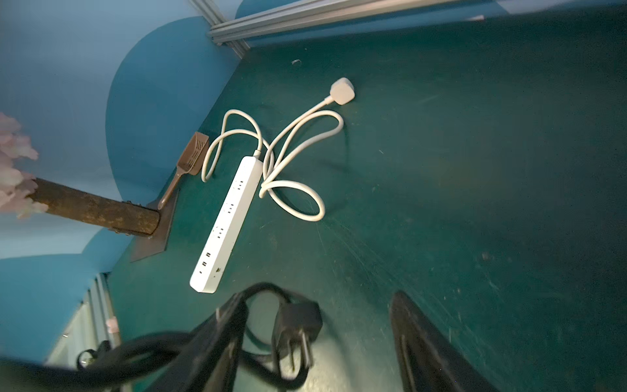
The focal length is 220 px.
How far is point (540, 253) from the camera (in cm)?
18.9
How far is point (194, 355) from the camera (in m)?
0.068
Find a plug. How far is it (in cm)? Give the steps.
Pixel: (343, 90)
Opposite edges: (335, 82), (349, 101)
Size in pixels = sqrt((349 - 335)^2 + (101 - 82)^2) = 24 px
Real size: about 3.7 cm
Distance from the camera = focal length * real size / size in pixels = 220 * 3.7 / 24 = 33.9 cm
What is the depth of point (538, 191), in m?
0.205
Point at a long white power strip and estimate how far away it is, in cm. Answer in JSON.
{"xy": [225, 230], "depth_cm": 37.2}
